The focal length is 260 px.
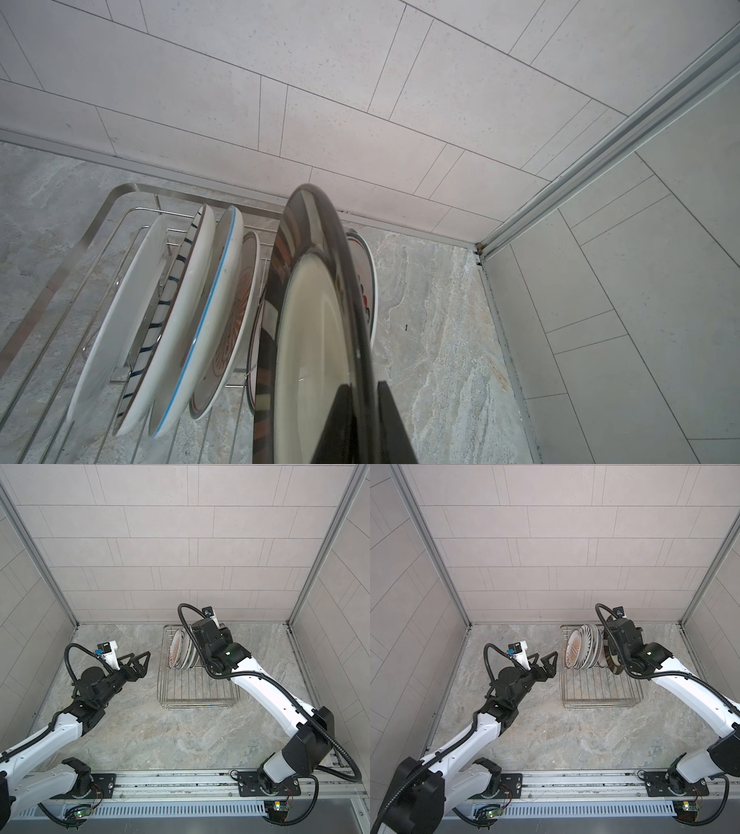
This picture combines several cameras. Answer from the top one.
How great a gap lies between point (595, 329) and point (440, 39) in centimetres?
48.5

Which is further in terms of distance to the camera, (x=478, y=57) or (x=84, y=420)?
(x=478, y=57)

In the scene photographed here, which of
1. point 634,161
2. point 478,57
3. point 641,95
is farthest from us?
point 634,161

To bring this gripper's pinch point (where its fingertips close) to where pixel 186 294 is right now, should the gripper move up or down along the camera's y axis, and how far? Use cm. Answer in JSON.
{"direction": "up", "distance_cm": 2.1}

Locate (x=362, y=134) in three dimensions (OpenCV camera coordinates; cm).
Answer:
(1.0, -18.2, 43.9)

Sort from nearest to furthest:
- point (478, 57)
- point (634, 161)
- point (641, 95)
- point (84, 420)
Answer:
1. point (84, 420)
2. point (478, 57)
3. point (641, 95)
4. point (634, 161)

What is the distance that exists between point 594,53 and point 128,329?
59.9 cm

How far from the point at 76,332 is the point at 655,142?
0.84 metres

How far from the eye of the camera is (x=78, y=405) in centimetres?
18.8

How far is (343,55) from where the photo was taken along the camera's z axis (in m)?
0.35

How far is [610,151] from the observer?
16.85 inches

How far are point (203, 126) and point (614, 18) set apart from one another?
0.58 meters

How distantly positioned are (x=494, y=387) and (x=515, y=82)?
0.46 metres

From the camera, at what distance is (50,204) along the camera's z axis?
0.37m

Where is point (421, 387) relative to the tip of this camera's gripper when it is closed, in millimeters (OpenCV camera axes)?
(105, 155, 321)

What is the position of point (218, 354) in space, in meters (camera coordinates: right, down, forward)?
(-0.118, 0.082, 0.222)

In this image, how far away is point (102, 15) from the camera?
314 mm

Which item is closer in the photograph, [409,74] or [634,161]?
[409,74]

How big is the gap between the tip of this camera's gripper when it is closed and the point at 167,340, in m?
0.15

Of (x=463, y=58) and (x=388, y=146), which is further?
(x=388, y=146)

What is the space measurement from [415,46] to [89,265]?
0.51 meters

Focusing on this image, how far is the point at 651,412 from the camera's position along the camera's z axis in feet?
1.17

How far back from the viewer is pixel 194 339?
178 millimetres

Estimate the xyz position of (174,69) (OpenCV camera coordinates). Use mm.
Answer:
(-253, -235, 361)

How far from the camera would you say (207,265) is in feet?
0.67

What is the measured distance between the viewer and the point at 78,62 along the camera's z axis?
353mm

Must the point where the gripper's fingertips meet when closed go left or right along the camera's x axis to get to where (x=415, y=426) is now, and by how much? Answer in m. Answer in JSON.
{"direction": "right", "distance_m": 0.088}
